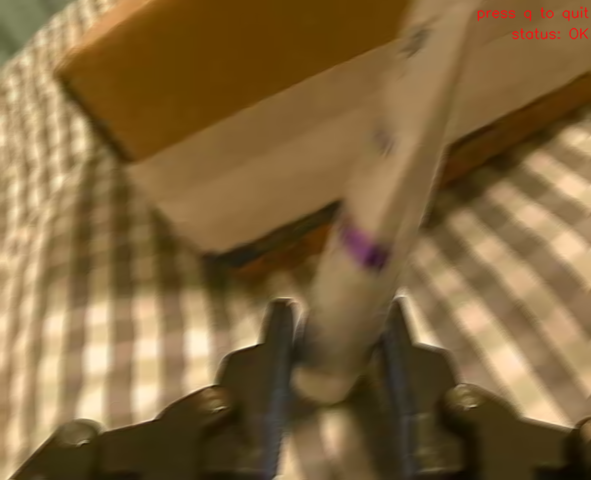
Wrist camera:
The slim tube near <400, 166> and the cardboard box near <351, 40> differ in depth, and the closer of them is the slim tube.
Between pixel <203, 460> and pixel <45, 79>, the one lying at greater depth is pixel <45, 79>.
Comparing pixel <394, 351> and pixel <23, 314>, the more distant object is pixel <23, 314>.
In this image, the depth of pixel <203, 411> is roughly 3.1 inches.
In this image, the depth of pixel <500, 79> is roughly 5.8 inches.
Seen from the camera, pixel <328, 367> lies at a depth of 4.3 inches.
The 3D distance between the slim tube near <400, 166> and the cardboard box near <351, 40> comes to 2.3 inches.
